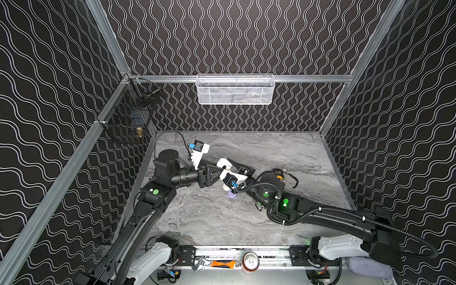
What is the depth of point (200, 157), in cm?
57.7
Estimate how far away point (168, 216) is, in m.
0.869
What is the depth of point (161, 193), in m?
0.493
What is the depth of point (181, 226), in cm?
84.1
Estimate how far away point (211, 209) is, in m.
0.891
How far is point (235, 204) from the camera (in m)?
0.911
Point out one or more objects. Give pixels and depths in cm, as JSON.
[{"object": "brass object in basket", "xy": [139, 130], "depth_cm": 82.5}]
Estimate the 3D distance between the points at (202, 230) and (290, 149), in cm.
72.3
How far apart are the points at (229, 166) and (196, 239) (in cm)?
41.9
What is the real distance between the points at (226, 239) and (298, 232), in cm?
34.0
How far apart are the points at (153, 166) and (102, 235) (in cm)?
41.1
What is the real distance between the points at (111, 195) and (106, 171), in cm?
12.0
